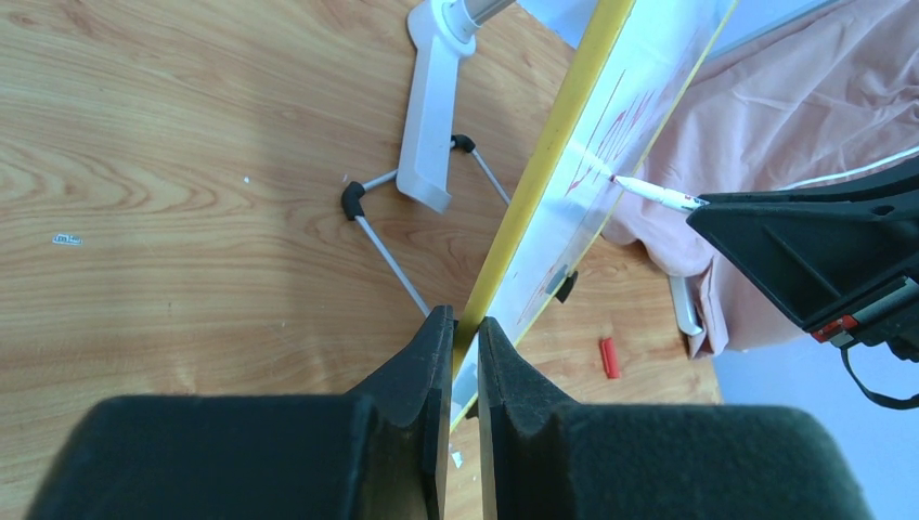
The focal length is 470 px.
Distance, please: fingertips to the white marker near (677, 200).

16.5 cm

